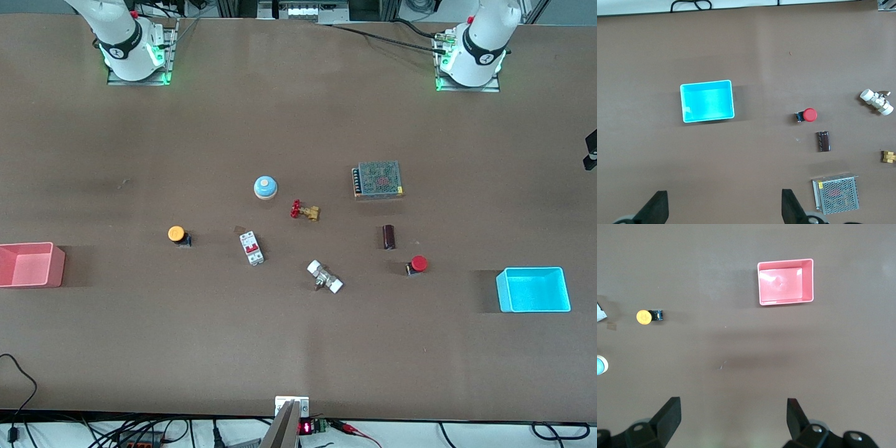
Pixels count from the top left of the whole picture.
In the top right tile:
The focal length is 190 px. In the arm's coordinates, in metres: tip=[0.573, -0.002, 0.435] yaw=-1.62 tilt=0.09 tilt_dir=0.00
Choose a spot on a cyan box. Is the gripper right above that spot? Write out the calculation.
Cyan box: at (707, 118)
Spot straight below the gripper: (735, 142)
Offset right in the picture ≈ -0.086 m
Offset up in the picture ≈ 0.075 m
Picture right, in the arm's axes = (cos(yaw), sin(yaw)) = (cos(-1.62), sin(-1.62)) = (-0.049, -0.999)
Picture up, in the arm's axes = (-sin(yaw), cos(yaw)) = (0.999, -0.049)
Move = offset right × picture right + offset up × picture up = -0.086 × (-0.049, -0.999) + 0.075 × (0.999, -0.049) = (0.079, 0.082) m
Target = tip + move = (0.573, -0.002) + (0.079, 0.082) = (0.652, 0.080) m
Length of the move = √(0.079² + 0.082²) = 0.114 m
Lined up (within 0.02 m)? 0.114 ≥ 0.02, so no
